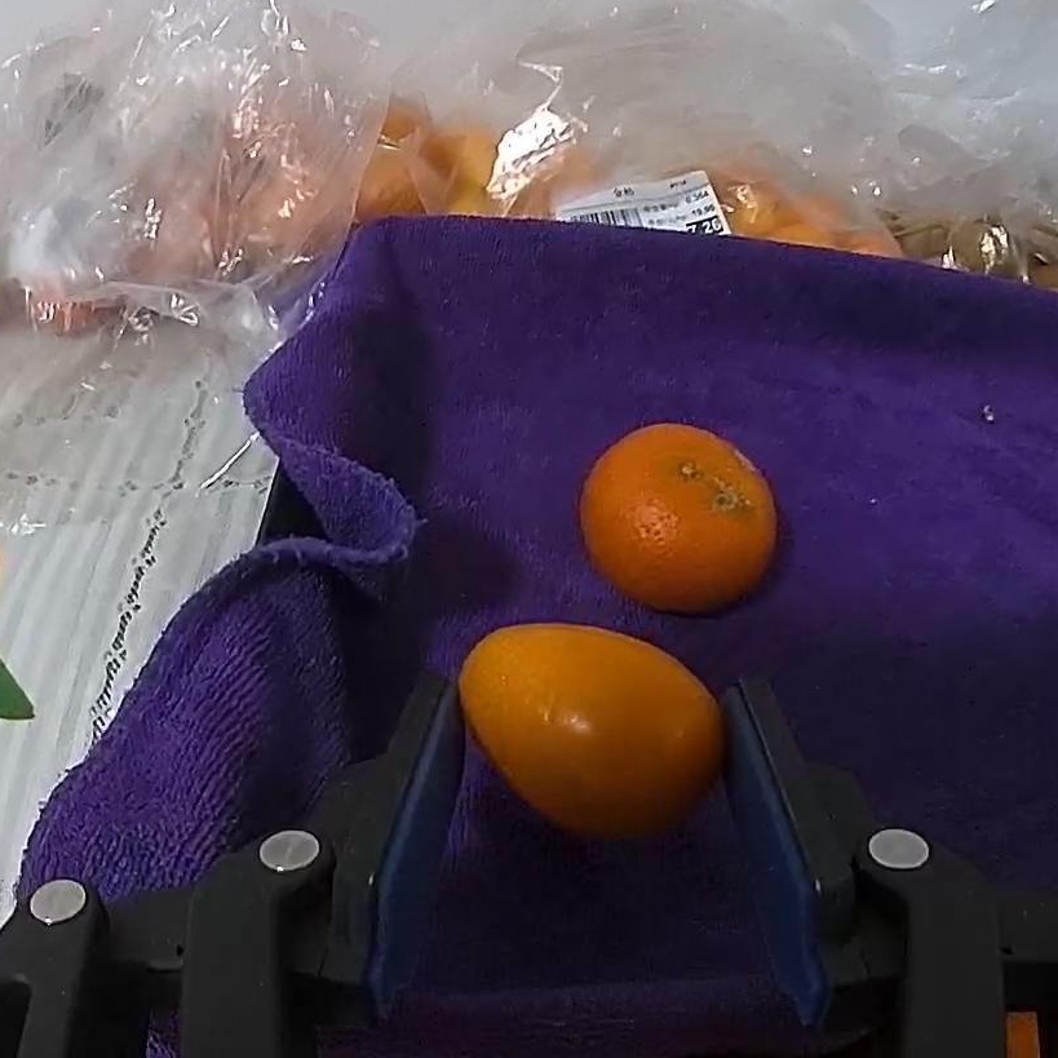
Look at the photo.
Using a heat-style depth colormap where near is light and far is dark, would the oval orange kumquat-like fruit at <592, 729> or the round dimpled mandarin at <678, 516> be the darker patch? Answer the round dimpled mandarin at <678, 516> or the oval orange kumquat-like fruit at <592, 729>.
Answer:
the round dimpled mandarin
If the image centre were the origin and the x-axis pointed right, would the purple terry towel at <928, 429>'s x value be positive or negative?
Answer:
positive
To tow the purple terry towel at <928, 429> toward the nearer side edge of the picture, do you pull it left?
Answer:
no
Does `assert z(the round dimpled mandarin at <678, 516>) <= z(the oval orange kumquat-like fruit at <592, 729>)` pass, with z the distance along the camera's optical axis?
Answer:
no
